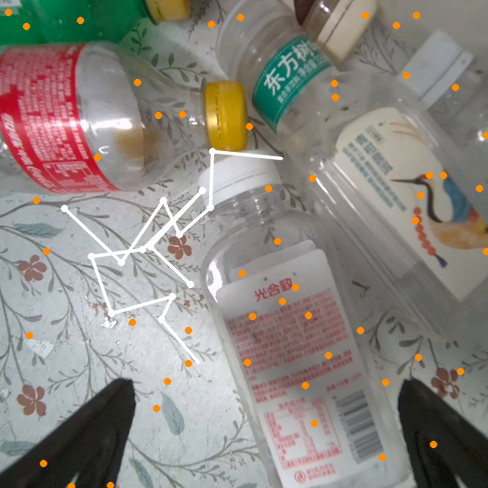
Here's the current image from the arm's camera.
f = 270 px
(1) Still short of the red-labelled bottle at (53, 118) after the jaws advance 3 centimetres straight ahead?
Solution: yes
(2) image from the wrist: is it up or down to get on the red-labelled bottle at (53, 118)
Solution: up
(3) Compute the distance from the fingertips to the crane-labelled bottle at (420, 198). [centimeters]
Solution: 8.8
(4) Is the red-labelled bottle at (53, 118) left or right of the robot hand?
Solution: left
